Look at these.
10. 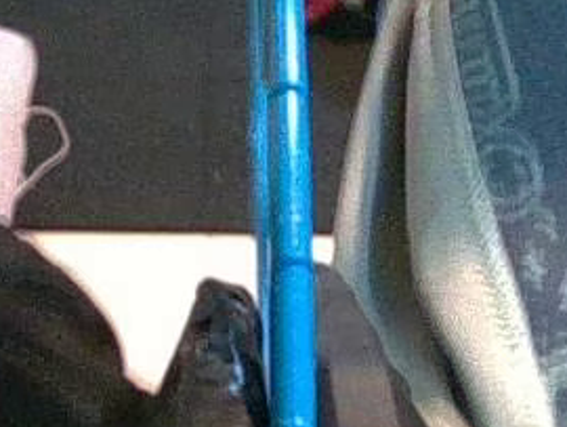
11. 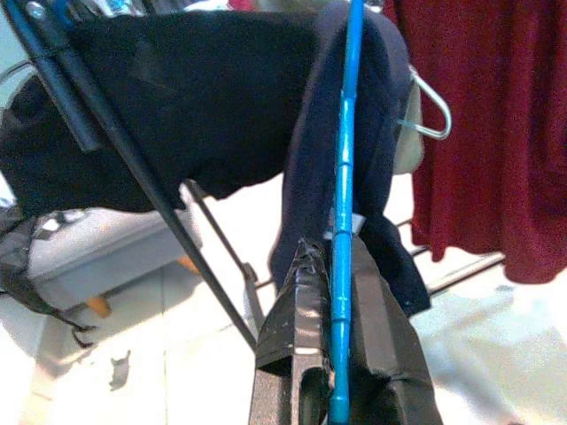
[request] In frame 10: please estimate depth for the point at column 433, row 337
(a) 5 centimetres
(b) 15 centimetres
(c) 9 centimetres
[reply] (b) 15 centimetres
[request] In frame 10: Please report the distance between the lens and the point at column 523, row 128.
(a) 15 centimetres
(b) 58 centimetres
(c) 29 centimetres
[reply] (a) 15 centimetres
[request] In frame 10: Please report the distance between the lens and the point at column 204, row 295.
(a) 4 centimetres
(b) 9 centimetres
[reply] (b) 9 centimetres
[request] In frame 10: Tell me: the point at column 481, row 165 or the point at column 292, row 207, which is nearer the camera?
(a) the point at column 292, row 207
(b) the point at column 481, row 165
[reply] (a) the point at column 292, row 207
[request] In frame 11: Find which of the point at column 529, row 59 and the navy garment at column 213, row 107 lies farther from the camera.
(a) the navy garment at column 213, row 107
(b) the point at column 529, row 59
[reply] (b) the point at column 529, row 59
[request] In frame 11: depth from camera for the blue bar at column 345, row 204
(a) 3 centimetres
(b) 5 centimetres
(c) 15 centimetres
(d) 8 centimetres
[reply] (d) 8 centimetres
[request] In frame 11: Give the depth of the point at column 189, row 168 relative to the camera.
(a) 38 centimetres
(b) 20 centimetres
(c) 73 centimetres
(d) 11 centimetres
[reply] (a) 38 centimetres
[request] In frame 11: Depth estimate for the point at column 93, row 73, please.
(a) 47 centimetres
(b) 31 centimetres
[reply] (b) 31 centimetres
